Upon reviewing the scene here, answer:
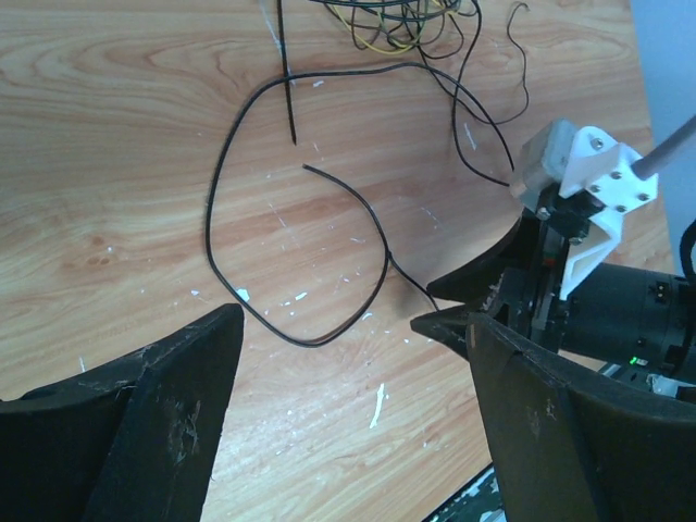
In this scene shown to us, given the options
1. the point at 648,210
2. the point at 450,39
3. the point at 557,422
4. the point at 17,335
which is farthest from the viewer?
the point at 648,210

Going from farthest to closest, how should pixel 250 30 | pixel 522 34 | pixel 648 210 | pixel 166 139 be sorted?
1. pixel 648 210
2. pixel 522 34
3. pixel 250 30
4. pixel 166 139

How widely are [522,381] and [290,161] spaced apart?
9.11 inches

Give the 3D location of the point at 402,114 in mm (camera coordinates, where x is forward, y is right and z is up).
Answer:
(345, 39, 122)

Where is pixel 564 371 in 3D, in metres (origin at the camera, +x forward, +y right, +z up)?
(0.091, 0.045, -0.023)

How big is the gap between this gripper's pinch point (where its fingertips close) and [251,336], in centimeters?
14.2

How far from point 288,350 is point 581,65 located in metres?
0.47

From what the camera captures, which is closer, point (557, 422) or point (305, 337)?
point (557, 422)

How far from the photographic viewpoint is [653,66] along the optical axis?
61.9 centimetres

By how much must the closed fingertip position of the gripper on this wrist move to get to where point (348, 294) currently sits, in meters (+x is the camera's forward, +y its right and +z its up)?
(0.164, -0.004, -0.003)

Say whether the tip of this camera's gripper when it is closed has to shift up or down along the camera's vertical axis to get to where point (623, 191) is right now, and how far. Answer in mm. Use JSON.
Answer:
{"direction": "up", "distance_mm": 47}

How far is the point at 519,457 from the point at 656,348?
16.7 centimetres

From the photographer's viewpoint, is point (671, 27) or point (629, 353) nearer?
point (629, 353)

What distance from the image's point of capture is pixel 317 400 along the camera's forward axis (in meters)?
0.30

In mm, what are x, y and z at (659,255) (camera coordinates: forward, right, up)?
(592, 430, 14)

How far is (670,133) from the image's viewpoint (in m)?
0.62

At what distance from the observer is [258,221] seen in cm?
27.7

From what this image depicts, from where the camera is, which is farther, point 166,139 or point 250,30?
point 250,30

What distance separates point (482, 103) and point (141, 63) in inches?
11.47

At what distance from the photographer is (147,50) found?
0.796ft

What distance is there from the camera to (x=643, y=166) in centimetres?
15.3

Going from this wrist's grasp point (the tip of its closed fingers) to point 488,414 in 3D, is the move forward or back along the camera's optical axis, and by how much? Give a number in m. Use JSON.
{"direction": "back", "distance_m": 0.028}

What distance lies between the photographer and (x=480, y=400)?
0.13m

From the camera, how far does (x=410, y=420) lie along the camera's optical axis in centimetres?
34.1

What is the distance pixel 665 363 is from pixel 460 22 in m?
0.33

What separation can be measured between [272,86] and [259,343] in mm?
171

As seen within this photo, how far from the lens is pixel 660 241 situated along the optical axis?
1.955 feet
